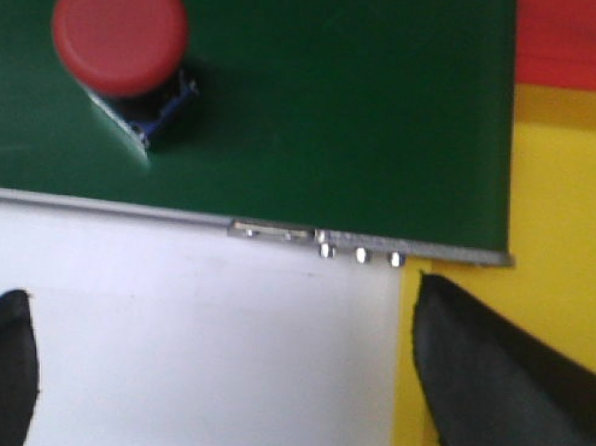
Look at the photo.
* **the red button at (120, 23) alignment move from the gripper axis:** left 31 mm; up 50 mm
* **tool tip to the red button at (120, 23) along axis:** 71 mm
